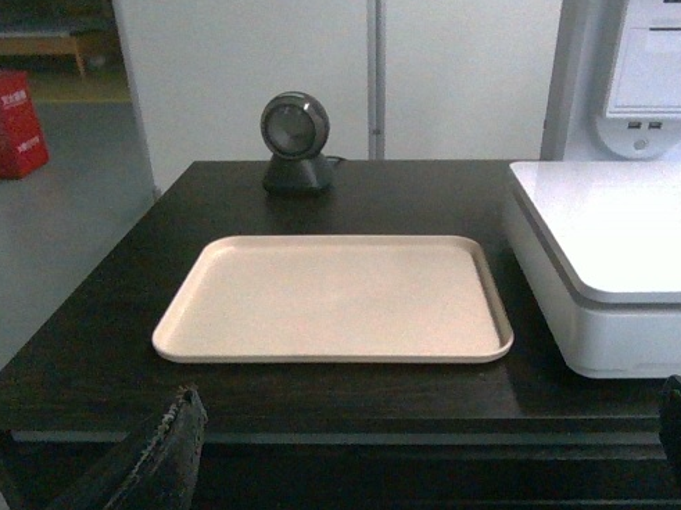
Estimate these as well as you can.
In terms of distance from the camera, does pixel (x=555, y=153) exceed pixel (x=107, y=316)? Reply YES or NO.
YES

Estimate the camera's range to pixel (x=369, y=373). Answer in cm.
43.3 cm

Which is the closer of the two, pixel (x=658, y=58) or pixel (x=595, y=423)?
Pixel (x=595, y=423)

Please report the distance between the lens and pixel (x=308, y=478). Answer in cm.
40.8 cm

